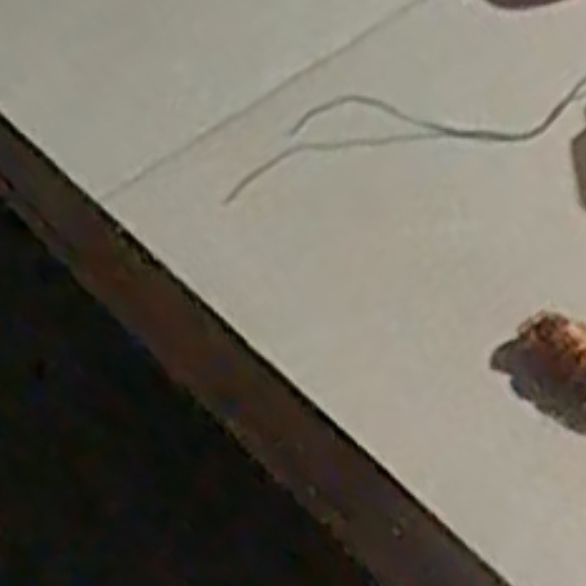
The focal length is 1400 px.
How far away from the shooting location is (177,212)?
27.29 inches

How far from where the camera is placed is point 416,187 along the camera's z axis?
2.249 feet

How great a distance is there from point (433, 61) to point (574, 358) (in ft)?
0.676

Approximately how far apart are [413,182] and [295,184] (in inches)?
2.30

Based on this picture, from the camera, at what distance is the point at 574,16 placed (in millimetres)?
742

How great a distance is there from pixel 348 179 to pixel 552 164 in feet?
0.329

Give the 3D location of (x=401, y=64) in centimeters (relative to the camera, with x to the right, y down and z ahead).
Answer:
(5.6, -11.9, 73.1)

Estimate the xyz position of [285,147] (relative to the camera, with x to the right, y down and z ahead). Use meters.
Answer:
(-0.003, -0.072, 0.706)

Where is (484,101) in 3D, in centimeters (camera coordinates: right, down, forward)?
(9.7, -9.7, 71.0)

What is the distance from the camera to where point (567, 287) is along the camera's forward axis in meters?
0.630

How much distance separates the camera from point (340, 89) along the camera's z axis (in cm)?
72.4

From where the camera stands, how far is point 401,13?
75.8 cm

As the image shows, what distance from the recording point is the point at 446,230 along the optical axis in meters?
0.665

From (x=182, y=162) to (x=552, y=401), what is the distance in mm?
231

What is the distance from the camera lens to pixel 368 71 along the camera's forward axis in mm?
732

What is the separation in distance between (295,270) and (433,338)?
0.079m

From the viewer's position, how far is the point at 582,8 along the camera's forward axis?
747 mm

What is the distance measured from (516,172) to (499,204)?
0.92 inches
